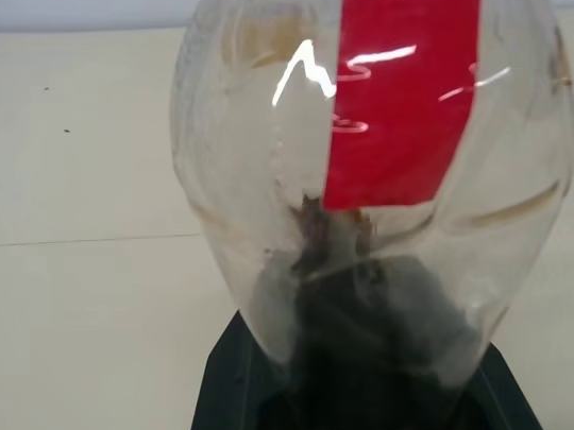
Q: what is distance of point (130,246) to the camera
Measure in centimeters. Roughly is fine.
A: roughly 19 centimeters
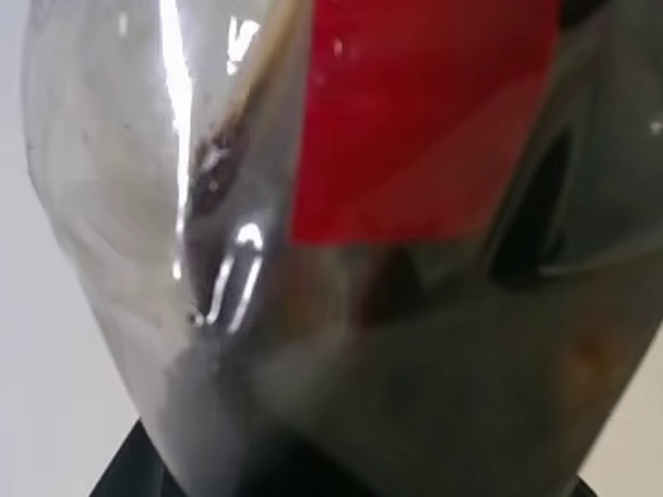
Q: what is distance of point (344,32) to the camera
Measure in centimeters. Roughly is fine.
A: roughly 5 centimeters
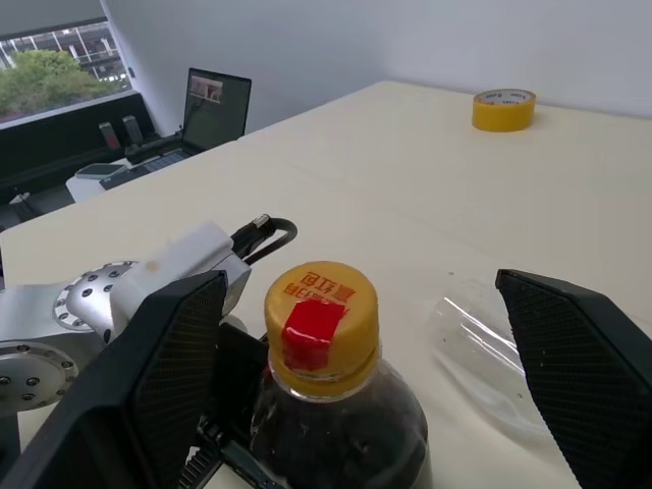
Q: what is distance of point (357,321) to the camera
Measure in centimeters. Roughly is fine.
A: roughly 9 centimeters
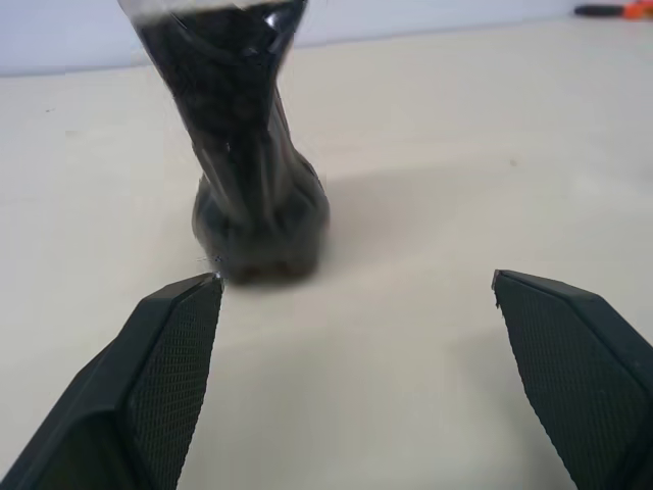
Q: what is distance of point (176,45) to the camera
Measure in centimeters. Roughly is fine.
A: roughly 10 centimeters
